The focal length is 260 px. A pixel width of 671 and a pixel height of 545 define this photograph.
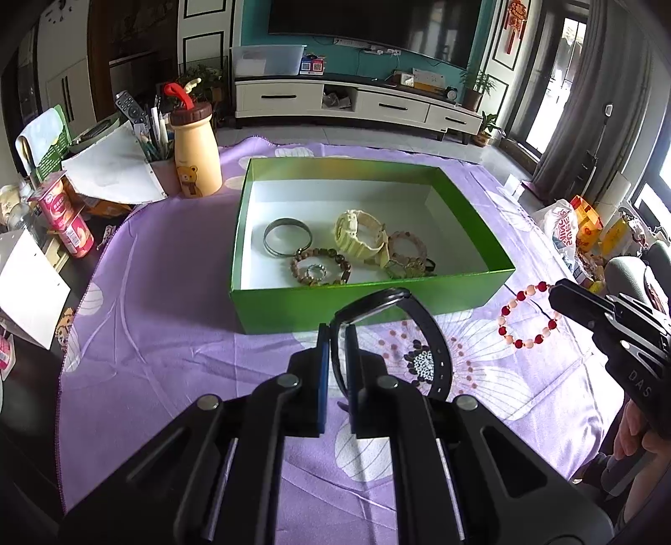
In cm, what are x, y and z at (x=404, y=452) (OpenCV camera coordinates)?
(1.7, 4.6, 5.0)

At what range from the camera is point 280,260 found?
0.942 feet

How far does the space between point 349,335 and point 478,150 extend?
2622 millimetres

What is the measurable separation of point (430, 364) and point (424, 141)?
2.066 metres

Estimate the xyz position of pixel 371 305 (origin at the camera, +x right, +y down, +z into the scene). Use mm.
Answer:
(16, 17, 111)

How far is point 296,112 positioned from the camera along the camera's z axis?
1.562m

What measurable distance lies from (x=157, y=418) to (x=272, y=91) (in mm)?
1820

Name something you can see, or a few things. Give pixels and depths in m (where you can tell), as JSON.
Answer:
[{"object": "cream watch", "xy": [361, 237]}, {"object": "green box", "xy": [294, 308], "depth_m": 0.200}, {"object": "purple flowered cloth", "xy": [176, 294], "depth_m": 0.238}, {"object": "yellow bear bottle", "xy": [197, 151], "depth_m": 0.300}, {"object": "black watch", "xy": [432, 336], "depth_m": 0.121}, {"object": "pink bead bracelet", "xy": [407, 247]}]

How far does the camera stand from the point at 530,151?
2.079 m

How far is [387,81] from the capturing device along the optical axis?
163.8 cm

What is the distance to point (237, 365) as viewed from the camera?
0.670 ft

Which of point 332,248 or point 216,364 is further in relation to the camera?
point 332,248

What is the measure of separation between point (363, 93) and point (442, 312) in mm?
1791

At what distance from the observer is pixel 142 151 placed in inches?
11.56

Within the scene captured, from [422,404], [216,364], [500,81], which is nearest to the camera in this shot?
[422,404]

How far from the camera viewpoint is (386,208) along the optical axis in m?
0.376

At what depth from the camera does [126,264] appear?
249mm

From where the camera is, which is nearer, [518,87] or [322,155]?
[322,155]
